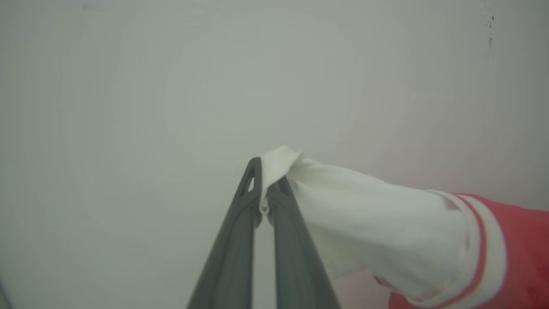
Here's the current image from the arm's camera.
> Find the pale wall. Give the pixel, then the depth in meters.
column 129, row 85, 0.34 m
